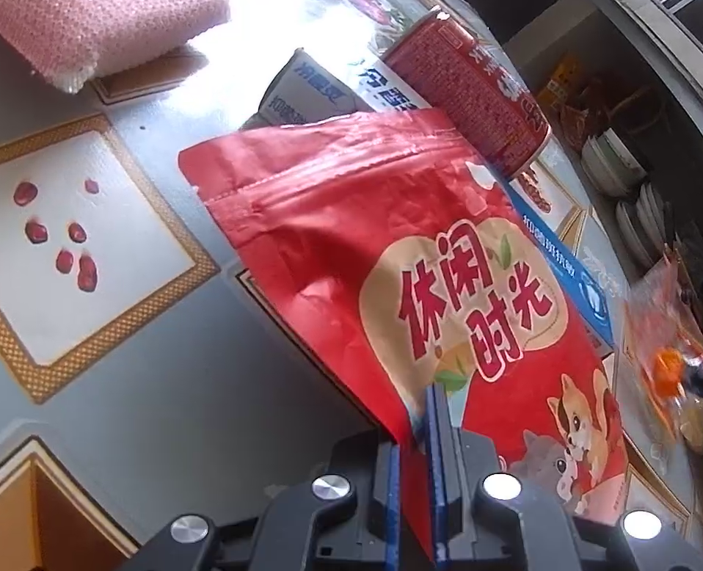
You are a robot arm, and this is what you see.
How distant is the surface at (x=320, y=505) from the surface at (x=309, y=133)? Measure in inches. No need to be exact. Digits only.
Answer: 4
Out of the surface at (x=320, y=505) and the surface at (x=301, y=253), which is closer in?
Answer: surface at (x=320, y=505)
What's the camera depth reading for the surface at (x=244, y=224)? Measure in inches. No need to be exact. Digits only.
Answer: 4
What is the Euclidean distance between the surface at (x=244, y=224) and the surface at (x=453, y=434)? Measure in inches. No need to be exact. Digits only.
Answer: 3
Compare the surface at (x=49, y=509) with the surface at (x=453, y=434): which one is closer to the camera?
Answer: surface at (x=49, y=509)
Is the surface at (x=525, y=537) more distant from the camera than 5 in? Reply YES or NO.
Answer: NO.
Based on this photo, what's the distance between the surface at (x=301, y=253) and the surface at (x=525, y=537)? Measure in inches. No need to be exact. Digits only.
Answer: 3
